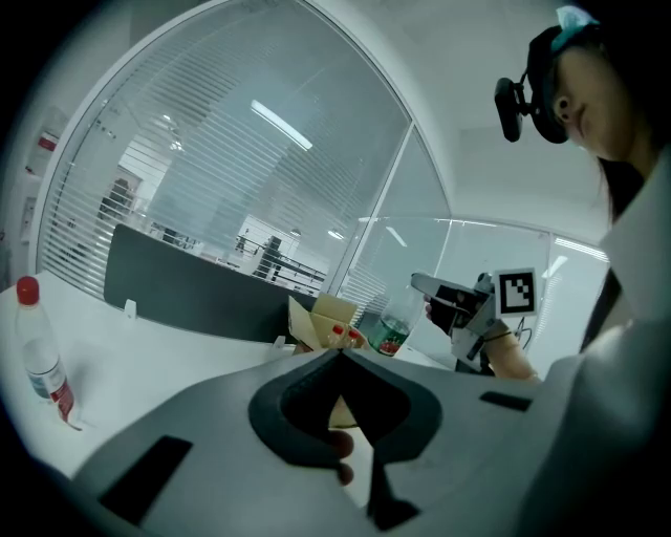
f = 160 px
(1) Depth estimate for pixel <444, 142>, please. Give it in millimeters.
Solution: 1128 mm
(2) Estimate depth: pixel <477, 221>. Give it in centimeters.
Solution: 144.9 cm
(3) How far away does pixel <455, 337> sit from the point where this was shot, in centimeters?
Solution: 21.9 cm
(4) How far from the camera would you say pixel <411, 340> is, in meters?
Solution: 1.571 m
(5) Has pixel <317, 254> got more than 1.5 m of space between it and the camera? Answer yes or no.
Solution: No
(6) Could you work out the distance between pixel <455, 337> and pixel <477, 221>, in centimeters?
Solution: 200.7 cm
